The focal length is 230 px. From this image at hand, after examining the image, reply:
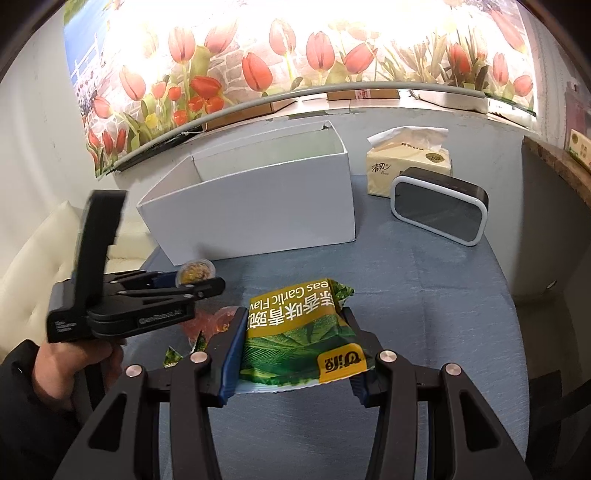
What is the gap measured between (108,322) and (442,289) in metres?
0.29

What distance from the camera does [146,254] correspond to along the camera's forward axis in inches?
32.67

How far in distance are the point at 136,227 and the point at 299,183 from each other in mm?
879

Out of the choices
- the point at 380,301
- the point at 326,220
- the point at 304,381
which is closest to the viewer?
the point at 304,381

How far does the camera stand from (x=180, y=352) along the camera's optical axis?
0.22 m

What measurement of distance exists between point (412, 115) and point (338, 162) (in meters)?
0.33

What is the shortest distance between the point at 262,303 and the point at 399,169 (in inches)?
11.51

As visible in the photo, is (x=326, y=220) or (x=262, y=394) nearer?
(x=262, y=394)

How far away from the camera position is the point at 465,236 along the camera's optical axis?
0.734ft

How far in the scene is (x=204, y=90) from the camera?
40.5 centimetres

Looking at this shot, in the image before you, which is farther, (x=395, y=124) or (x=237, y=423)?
(x=395, y=124)

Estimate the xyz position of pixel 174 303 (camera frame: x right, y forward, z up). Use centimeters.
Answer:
(-8.4, 14.5, -3.5)

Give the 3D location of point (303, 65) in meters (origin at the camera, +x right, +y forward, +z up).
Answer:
(0.023, 0.350, 0.392)

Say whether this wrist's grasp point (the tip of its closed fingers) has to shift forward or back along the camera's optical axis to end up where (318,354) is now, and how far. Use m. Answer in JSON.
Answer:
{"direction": "back", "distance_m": 0.051}

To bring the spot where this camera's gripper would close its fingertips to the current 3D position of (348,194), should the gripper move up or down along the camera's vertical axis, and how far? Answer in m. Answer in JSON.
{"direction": "up", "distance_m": 0.103}

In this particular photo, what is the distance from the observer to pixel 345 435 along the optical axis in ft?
0.43

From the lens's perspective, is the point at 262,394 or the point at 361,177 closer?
the point at 262,394

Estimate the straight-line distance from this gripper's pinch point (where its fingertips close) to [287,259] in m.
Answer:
0.16

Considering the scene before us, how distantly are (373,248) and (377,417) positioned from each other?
0.19 metres

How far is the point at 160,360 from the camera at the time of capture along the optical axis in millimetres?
210

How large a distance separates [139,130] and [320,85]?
0.52 meters

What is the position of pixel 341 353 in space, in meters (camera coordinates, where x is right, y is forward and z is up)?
(0.018, 0.075, -0.036)

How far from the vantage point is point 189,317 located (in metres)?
0.15

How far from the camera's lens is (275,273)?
27.7cm

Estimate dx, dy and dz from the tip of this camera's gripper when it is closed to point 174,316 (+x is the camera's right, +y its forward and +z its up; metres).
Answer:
(-0.086, 0.015, -0.008)

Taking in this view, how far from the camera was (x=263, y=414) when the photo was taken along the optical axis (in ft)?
0.51

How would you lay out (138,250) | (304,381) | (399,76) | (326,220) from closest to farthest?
(304,381), (326,220), (399,76), (138,250)
